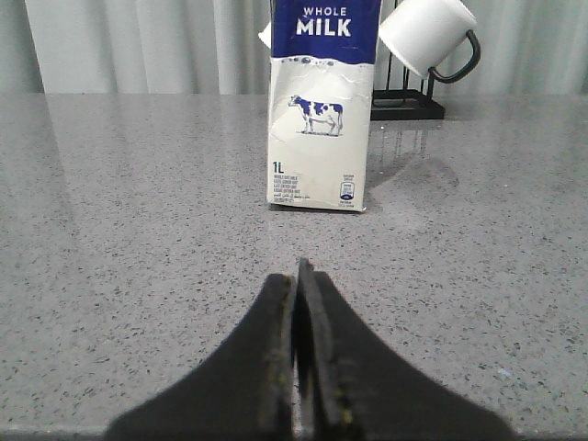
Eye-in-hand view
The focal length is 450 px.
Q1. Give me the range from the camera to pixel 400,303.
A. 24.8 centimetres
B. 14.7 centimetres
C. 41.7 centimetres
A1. A

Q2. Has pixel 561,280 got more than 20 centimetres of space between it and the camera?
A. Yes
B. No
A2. A

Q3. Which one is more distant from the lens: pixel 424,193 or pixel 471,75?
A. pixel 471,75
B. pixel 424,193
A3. A

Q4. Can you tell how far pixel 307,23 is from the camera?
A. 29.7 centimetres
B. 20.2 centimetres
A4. A

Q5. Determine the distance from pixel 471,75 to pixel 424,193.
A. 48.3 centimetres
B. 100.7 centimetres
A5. A

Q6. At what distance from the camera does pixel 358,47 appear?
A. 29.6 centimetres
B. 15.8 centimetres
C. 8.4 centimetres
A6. A

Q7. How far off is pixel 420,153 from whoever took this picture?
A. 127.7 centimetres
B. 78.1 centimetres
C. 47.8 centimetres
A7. C

